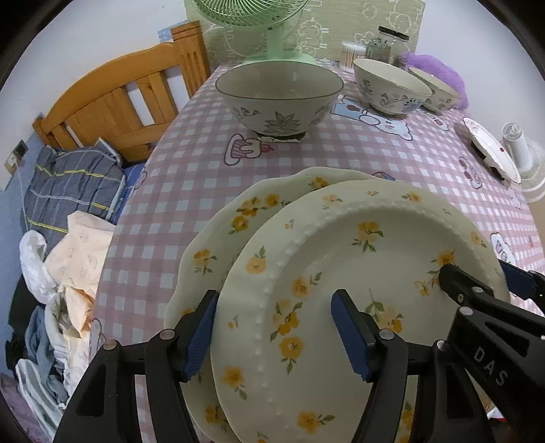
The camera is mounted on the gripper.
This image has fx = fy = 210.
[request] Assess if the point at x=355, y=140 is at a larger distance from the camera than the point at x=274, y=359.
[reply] yes
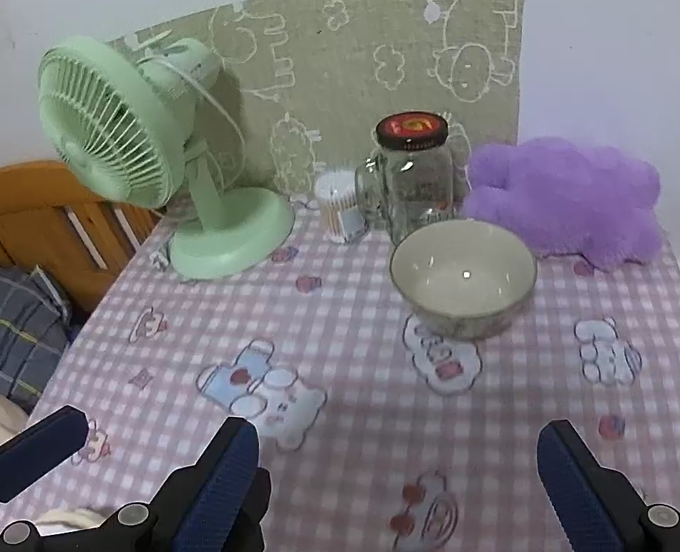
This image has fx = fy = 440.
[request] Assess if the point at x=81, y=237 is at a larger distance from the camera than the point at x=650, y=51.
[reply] yes
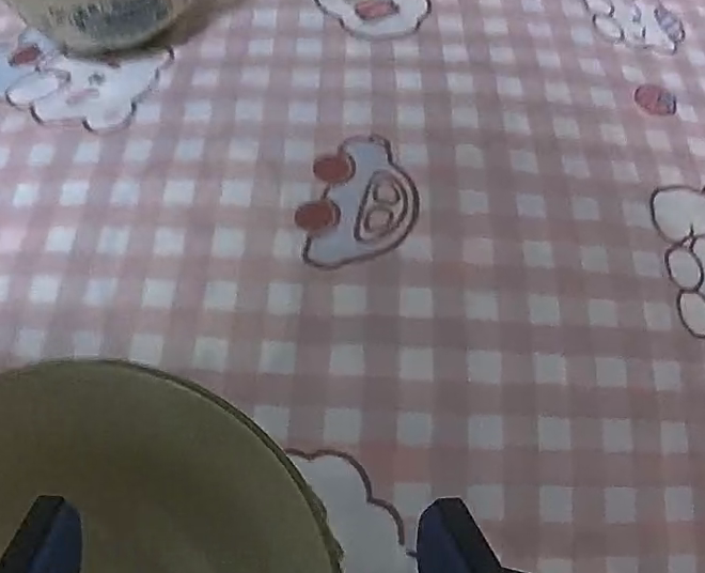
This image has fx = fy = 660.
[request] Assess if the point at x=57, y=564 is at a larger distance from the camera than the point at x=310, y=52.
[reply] no
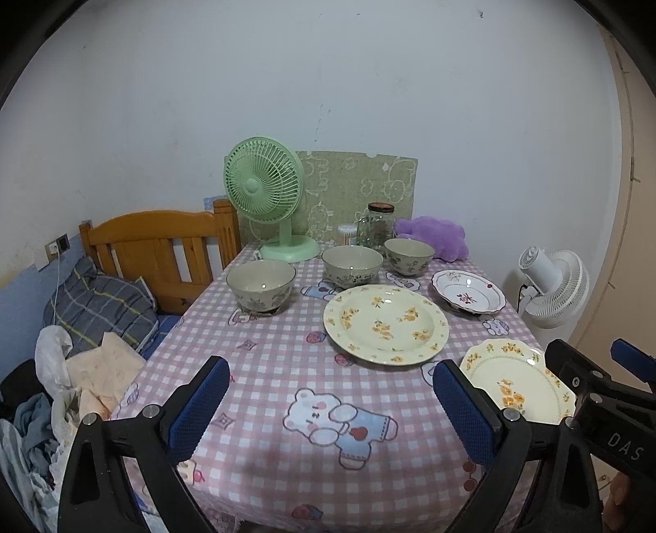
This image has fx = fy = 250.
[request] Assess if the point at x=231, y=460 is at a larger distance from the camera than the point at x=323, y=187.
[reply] no
